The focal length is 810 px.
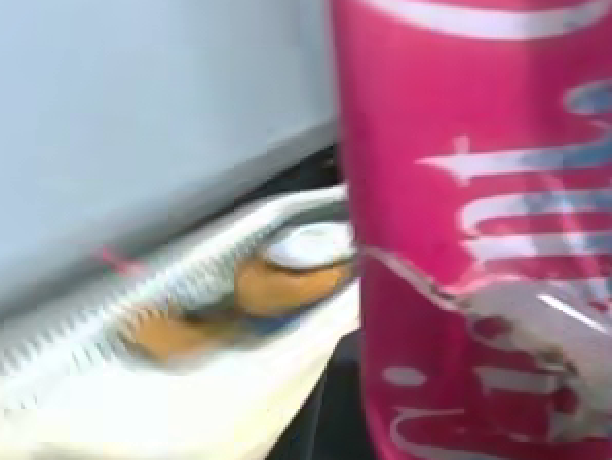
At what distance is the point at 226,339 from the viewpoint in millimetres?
575

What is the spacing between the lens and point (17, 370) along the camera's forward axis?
56.1 cm

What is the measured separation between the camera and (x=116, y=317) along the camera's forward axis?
611 millimetres

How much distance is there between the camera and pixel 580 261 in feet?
0.18

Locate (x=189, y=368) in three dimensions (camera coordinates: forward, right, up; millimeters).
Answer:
(569, -78, -96)

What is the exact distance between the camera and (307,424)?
2.76 inches

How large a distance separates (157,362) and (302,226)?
147 mm

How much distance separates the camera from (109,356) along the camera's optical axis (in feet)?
1.97

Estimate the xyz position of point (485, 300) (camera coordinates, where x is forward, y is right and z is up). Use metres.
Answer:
(0.056, 0.013, -0.005)

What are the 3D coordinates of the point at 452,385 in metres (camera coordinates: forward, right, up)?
(0.058, 0.011, -0.011)

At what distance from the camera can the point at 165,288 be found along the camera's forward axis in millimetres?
633

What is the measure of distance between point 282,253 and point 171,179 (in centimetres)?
31.7

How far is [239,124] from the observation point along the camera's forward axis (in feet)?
2.98

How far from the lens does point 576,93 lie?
56mm

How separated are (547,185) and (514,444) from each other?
1.9 cm
